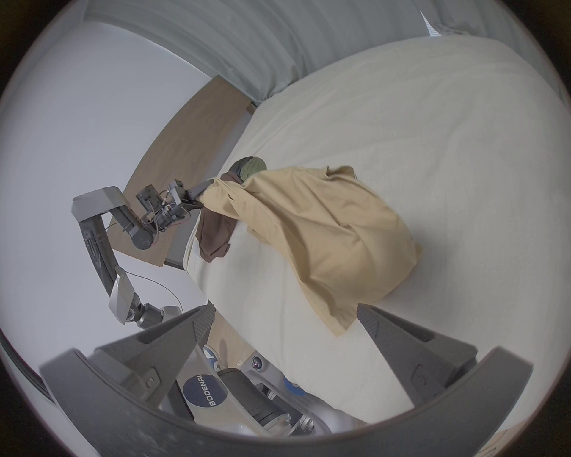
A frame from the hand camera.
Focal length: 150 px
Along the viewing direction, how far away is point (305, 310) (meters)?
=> I'd say 0.253m.
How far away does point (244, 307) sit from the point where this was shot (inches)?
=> 13.9in from the camera.
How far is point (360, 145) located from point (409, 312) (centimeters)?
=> The distance is about 33.3cm.
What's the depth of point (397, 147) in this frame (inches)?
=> I'd estimate 9.4in.
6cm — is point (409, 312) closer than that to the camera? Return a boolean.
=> False
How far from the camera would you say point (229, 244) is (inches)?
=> Looks like 20.2in.
